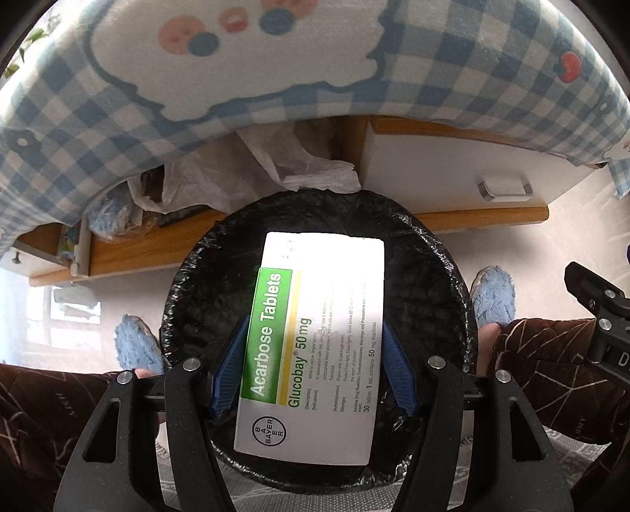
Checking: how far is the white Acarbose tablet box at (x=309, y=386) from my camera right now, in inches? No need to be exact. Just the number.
4

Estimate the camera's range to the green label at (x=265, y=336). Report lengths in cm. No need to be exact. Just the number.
10

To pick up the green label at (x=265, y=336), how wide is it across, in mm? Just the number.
16

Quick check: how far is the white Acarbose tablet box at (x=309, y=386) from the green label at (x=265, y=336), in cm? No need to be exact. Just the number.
3

